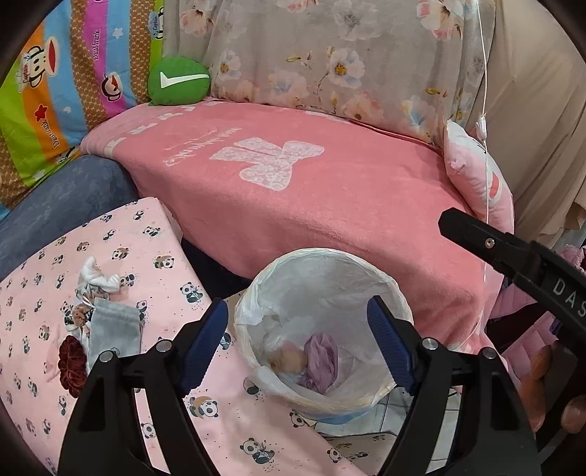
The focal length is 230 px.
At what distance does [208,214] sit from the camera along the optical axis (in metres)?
0.465

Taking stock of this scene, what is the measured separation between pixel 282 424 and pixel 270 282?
0.661 feet

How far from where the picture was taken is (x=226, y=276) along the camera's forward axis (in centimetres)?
58.8

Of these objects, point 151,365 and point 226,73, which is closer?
point 151,365

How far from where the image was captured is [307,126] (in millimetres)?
710

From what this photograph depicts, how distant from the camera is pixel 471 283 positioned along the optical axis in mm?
329

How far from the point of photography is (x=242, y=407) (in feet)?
0.631

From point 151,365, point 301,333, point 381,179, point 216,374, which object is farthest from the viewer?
point 381,179

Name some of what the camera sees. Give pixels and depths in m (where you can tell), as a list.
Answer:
- grey pouch (114, 330): 0.195 m
- dark red scrunchie (71, 361)
- pink pillow (476, 172): 0.440 m
- pink blanket (311, 190): 0.432 m
- tan sock (291, 361): 0.386 m
- green round pillow (180, 81): 0.809 m

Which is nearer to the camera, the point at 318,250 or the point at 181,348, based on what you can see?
the point at 181,348

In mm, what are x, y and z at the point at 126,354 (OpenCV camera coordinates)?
(-214, 143, 192)

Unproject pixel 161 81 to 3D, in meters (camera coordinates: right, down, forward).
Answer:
(-0.687, -0.800, 0.765)

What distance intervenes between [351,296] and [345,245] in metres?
0.095

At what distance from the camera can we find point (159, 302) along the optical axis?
26.4 cm

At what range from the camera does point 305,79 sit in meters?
0.772

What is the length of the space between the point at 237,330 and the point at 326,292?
0.213 meters

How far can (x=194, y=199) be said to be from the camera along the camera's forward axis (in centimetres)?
45.5

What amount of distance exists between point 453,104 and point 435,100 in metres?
0.075
